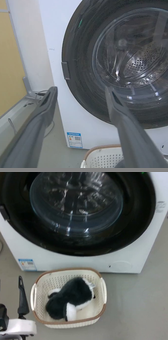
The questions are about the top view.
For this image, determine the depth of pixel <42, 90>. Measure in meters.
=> 1.175
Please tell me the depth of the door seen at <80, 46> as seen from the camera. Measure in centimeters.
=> 37.0
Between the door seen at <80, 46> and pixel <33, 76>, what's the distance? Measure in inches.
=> 34.8
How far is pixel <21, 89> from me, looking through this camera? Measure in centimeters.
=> 106.3
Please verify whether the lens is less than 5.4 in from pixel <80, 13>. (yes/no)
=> No.
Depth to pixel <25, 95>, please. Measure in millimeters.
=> 1114
